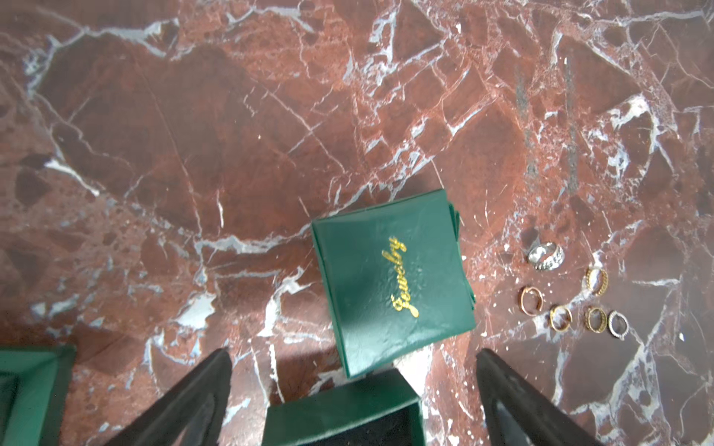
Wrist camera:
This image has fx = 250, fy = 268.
Q1. Along the camera axes (x forward, y right, z down), how far is the marble from the camera in each direction? Give signed values in m.
A1. (0.146, -0.091, -0.053)

